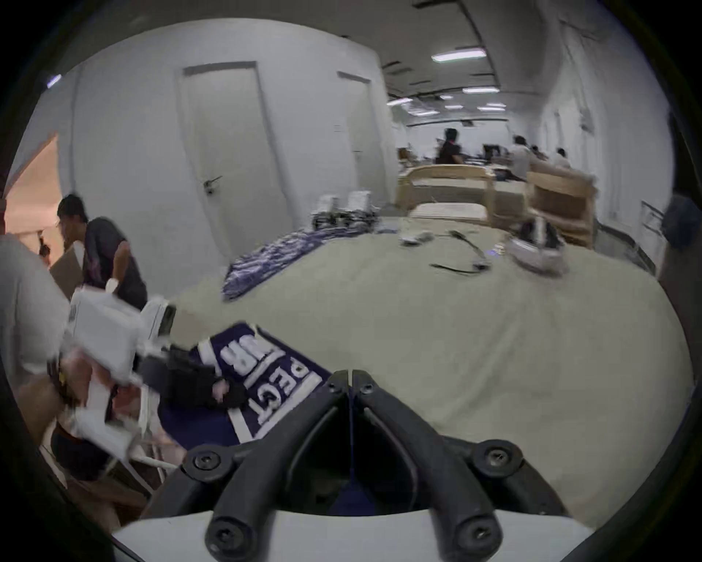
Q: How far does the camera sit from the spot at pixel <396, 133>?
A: 304.7 cm
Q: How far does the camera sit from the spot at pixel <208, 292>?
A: 71.9 cm
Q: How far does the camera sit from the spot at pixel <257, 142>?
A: 157.7 cm
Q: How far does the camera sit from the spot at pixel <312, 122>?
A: 187.9 cm
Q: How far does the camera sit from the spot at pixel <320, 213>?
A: 104.7 cm
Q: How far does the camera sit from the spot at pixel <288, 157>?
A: 183.4 cm
